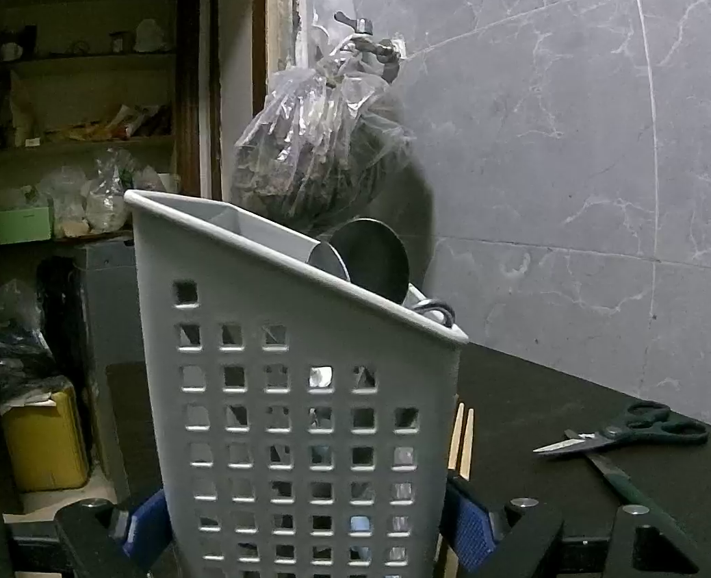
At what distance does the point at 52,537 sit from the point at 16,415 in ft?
5.604

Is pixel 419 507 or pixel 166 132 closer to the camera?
pixel 419 507

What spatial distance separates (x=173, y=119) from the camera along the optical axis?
196.3 centimetres

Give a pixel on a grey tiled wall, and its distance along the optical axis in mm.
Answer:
(645, 156), 457 mm

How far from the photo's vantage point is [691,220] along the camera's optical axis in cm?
41.7

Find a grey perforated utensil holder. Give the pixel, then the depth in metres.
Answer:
[303, 418], 0.097 metres

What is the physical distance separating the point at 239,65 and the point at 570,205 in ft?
4.431

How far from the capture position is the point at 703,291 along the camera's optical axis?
411 millimetres

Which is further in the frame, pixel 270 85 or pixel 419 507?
pixel 270 85

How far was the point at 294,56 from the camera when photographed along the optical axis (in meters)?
0.915

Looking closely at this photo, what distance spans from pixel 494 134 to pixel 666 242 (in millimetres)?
283

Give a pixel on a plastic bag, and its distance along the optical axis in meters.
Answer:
(317, 156), 0.630 meters

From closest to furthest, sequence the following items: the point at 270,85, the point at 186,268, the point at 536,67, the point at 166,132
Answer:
the point at 186,268, the point at 536,67, the point at 270,85, the point at 166,132

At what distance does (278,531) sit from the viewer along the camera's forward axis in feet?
0.337

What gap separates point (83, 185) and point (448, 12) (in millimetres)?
1684

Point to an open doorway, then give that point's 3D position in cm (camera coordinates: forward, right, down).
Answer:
(84, 156), at (182.9, -107.5, -57.0)

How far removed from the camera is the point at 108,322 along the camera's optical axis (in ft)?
3.720

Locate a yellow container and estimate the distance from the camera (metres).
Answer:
[43, 444], 1.434 metres

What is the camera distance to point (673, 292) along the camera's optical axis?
44.1cm

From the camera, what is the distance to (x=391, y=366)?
0.096m

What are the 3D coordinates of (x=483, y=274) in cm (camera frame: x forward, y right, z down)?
(69.1, 17.5, -2.3)

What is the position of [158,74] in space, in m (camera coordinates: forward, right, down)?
(1.926, -0.802, -0.932)
